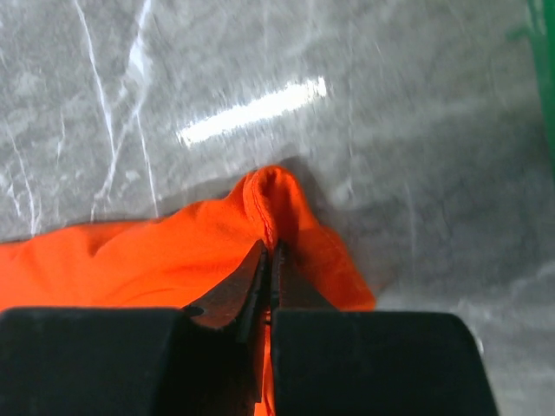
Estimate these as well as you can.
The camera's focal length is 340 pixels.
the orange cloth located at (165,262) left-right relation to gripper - left
